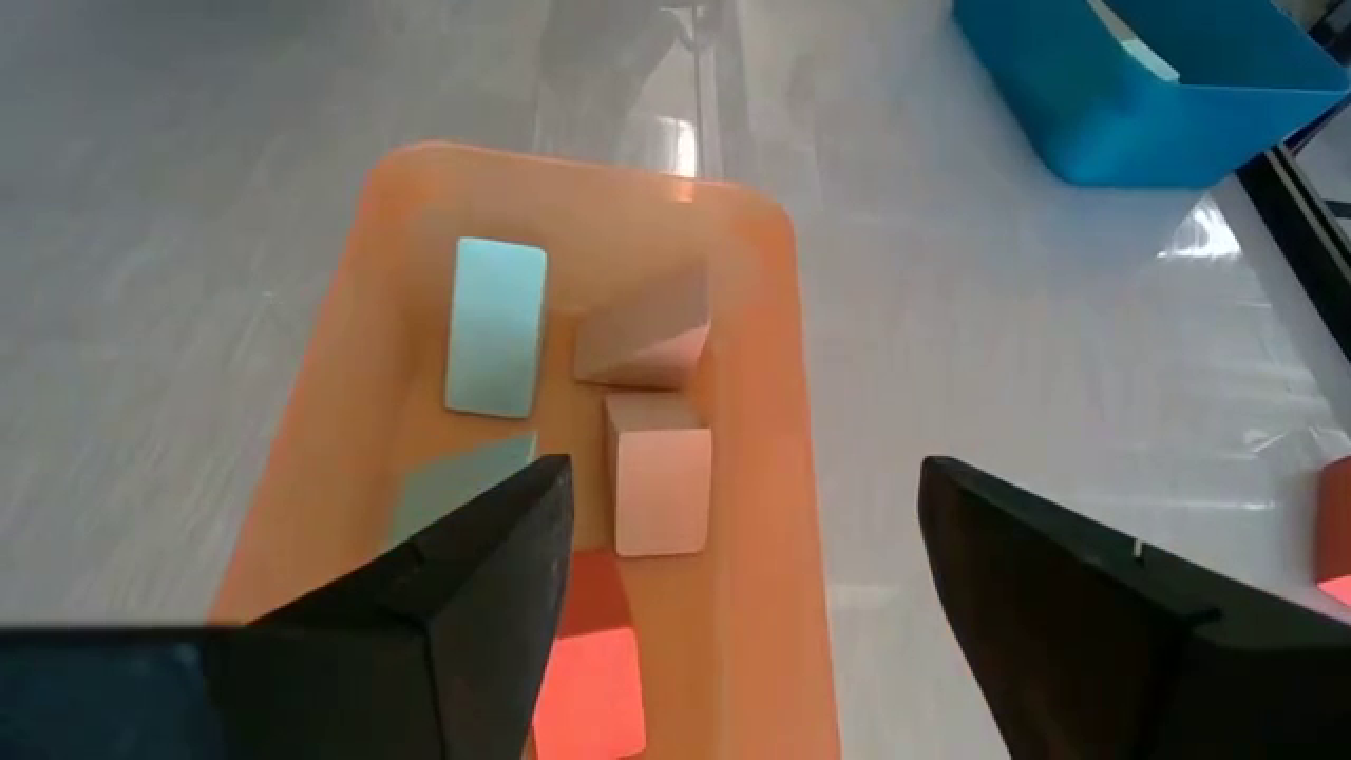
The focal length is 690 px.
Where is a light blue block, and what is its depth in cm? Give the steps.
Location: (497, 326)
Opposite edges: (489, 414), (502, 241)
Apparent size = sqrt((502 - 489)**2 + (414 - 241)**2) = 173 px
Real size ~ 5.8 cm
Depth = focal length * real size / apparent size = 690 * 5.8 / 173 = 23.1 cm
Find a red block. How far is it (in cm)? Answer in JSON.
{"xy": [581, 687], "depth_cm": 17.9}
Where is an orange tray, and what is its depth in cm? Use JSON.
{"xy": [760, 425], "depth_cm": 20.7}
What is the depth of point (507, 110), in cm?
32.4
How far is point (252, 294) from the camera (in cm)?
25.0
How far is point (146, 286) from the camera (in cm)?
24.4
